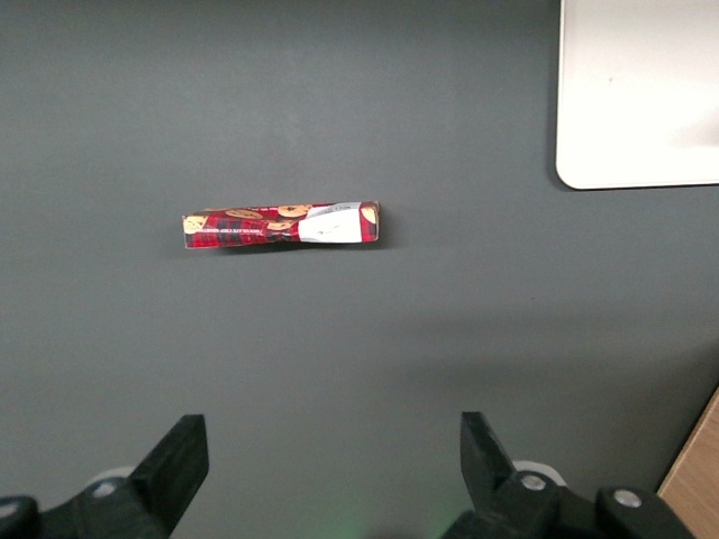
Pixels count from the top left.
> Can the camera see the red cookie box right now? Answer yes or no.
yes
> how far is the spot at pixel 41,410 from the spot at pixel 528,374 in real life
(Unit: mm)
Estimated: 722 mm.
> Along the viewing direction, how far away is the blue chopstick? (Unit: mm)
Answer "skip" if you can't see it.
skip
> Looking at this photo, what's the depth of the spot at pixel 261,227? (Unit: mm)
Maybe 525 mm.
